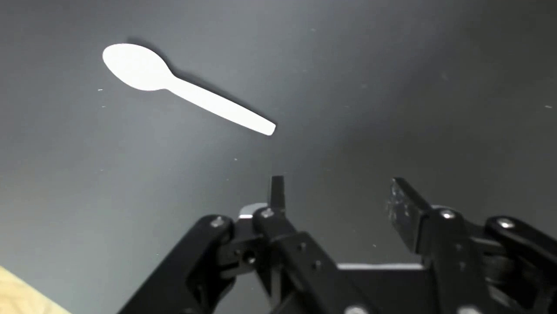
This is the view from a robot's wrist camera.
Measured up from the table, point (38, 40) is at 0.000 metres.
